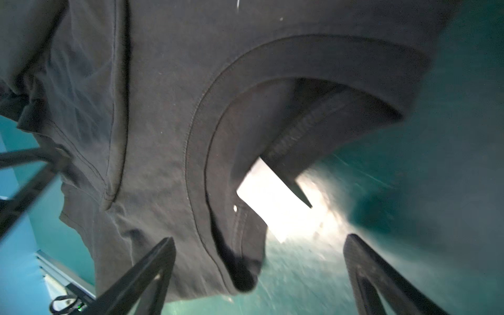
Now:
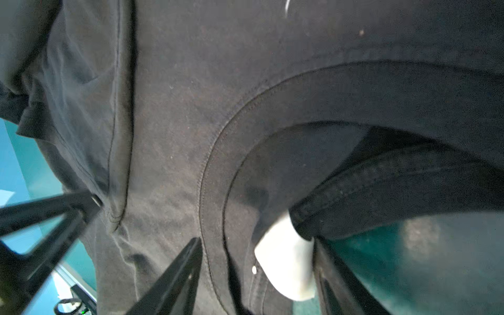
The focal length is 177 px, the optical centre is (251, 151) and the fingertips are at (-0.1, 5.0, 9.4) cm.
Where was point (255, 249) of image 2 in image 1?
[237, 189]
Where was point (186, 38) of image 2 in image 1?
[170, 33]
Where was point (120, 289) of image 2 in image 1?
[117, 268]
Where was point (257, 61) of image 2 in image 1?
[221, 45]
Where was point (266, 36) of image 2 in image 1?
[225, 27]
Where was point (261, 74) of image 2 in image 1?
[224, 55]
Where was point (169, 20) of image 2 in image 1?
[156, 20]
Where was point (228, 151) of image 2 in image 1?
[205, 118]
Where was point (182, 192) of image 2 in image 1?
[170, 161]
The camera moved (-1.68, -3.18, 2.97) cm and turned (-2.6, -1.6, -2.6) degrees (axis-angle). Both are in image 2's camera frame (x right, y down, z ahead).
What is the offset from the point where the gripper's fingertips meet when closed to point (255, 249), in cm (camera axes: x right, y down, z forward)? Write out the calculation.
Match in image 1: (237, 189)
Lens distortion: small
With the camera's turn undone = (237, 189) rotated by (2.6, 1.6, 2.6) degrees = (241, 180)
Disparity in y = 180 − 249 = -69 px
Pixels from centre = 180 − 151 = 29 px
Depth = (focal length × move down − pixels from centre × move ahead) / disparity = (177 × (-3.18) − 29 × 2.97) / (-69) = (-562.86 − 86.13) / (-69) = -648.99 / (-69) = 9.4 cm
Right of the camera ≈ 0.2 cm
Down from the camera ≈ 4.9 cm
From the fingertips = (right, down, depth) − fingertips = (0.2, 4.9, 9.4) − (-0.1, 5.0, 9.4) = (0.3, -0.1, 0.0) cm
Between the fingers? yes
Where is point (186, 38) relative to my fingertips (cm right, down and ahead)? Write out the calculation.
Match in image 1: (170, 33)
Lens distortion: small, but non-square pixels can throw off triangulation
Depth ≈ 10.3 cm
Right of the camera ≈ -3.8 cm
Down from the camera ≈ -6.2 cm
From the fingertips = (right, down, depth) − fingertips = (-3.8, -6.2, 10.3) − (-0.1, 5.0, 9.4) = (-3.7, -11.2, 0.9) cm
Between the fingers? no
